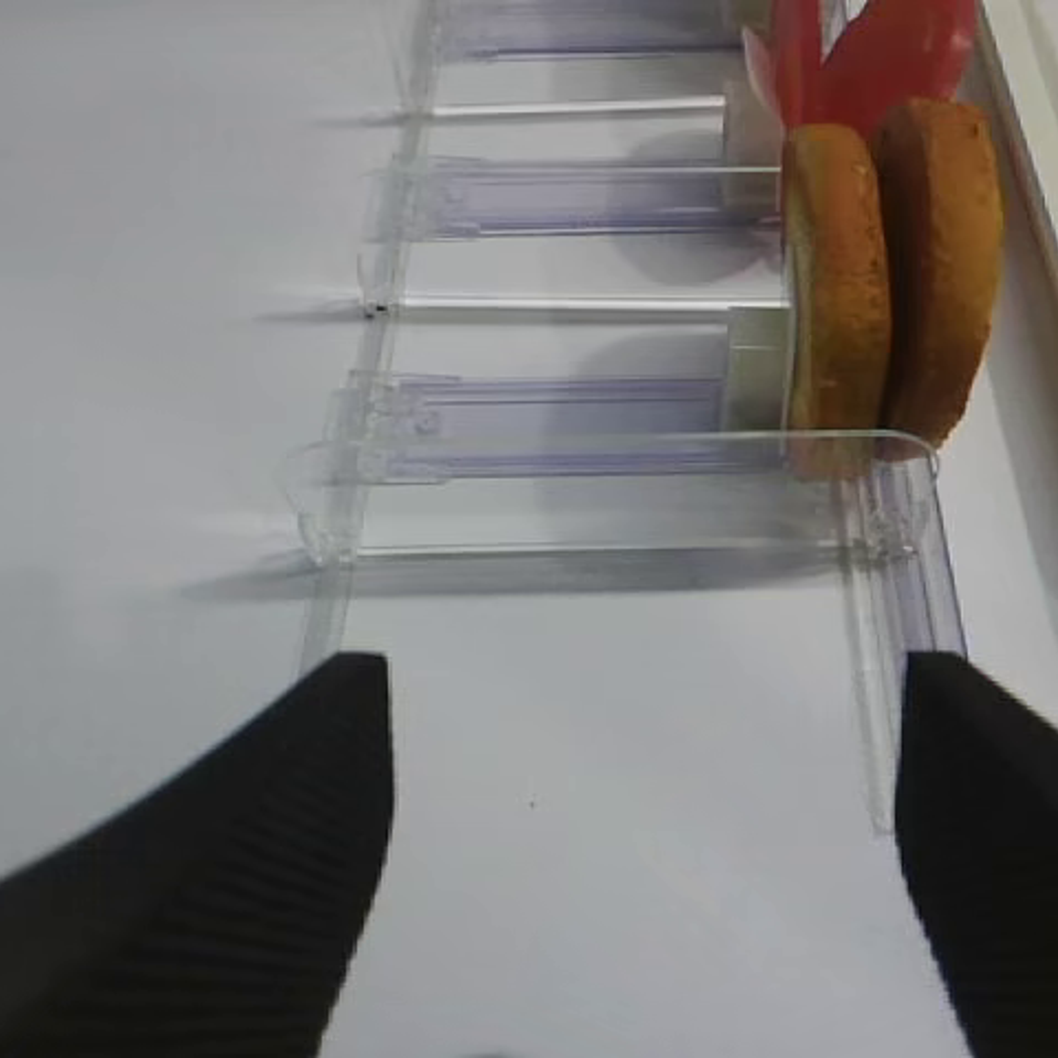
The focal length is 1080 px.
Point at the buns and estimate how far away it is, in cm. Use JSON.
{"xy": [876, 278], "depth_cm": 26.2}
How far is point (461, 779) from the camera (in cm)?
29.0
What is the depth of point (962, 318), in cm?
26.0
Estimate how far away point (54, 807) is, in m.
0.289
